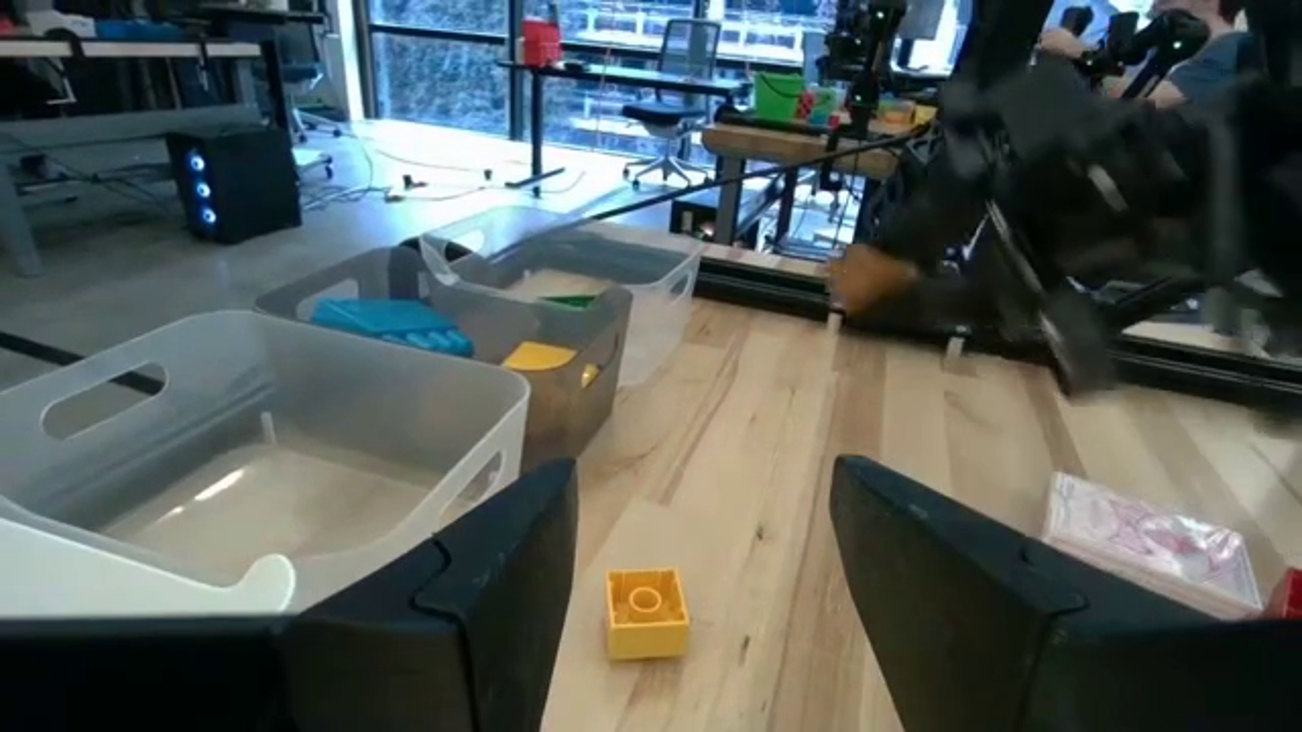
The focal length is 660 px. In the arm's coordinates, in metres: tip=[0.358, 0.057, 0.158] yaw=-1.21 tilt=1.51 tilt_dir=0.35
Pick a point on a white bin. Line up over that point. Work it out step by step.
White bin: at (251, 484)
Spot straight below the gripper: below the image
Gap right in the image ~ -0.214 m
Gap up in the image ~ 0.204 m
Image right, in the arm's axes = (cos(yaw), sin(yaw)) = (cos(-1.21), sin(-1.21)) = (0.353, -0.936)
Image up, in the arm's axes = (-sin(yaw), cos(yaw)) = (0.936, 0.353)
Move = gap right * image right + gap up * image up = -0.214 * (0.353, -0.936) + 0.204 * (0.936, 0.353) = (0.115, 0.272) m
Target = tip + move = (0.358, 0.057) + (0.115, 0.272) = (0.473, 0.329) m
Distance to move = sqrt(0.115**2 + 0.272**2) = 0.295 m
Lined up already (within 0.02 m)? 0.295 >= 0.02, so no
